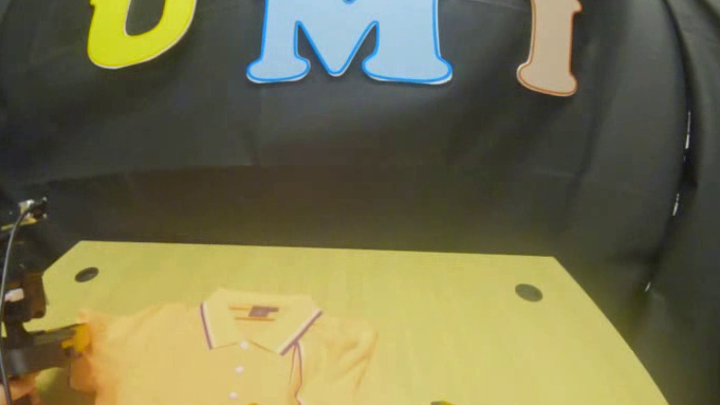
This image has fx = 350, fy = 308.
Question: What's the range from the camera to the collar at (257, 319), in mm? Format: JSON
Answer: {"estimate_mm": 415}

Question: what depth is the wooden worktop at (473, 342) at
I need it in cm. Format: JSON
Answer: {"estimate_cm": 40.5}

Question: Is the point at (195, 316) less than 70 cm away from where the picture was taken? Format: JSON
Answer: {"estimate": true}

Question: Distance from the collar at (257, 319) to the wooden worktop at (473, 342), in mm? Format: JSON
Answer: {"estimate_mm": 299}

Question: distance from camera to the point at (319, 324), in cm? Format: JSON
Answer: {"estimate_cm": 41.6}

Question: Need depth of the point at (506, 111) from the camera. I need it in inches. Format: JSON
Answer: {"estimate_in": 22.6}

